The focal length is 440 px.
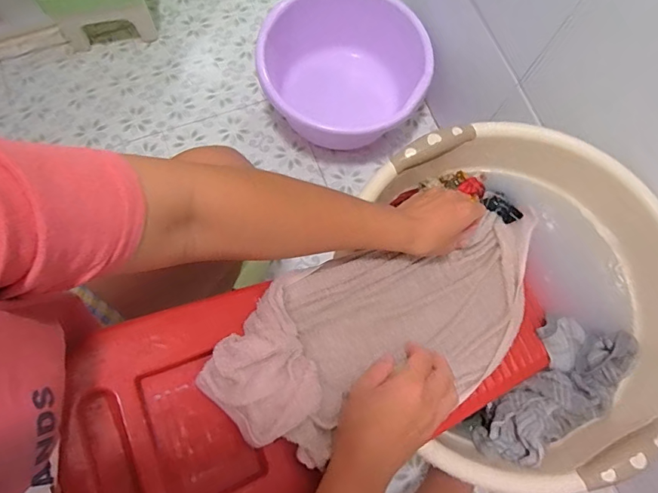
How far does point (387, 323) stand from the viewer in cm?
45.1

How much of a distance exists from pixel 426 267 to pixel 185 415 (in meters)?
0.295

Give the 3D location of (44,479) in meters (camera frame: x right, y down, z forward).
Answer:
(-0.168, 0.138, 0.261)

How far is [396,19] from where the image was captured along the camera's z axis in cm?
102.5

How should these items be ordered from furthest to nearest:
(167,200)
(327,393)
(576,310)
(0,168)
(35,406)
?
(576,310) > (327,393) > (167,200) > (35,406) > (0,168)

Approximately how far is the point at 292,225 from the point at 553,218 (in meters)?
0.420

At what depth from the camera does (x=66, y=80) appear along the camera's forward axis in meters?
1.070

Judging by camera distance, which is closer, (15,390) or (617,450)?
(15,390)

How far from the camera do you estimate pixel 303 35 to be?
38.07 inches

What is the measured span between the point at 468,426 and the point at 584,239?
0.296m

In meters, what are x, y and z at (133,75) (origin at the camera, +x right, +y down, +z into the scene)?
(-0.466, -0.406, 1.059)

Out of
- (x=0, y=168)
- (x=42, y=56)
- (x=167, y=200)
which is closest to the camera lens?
(x=0, y=168)

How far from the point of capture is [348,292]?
0.441 meters

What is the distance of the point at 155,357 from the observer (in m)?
0.356

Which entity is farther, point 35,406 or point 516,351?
point 516,351

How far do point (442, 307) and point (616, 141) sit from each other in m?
0.830

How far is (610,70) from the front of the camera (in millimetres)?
1040

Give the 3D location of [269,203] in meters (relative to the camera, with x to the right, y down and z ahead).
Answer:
(-0.046, -0.033, 0.343)

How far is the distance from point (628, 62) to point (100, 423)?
47.93 inches

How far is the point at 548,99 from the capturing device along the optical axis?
111.3 cm

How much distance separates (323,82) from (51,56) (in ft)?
2.196

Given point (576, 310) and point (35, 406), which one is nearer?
point (35, 406)

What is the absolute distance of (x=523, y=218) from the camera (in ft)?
1.988
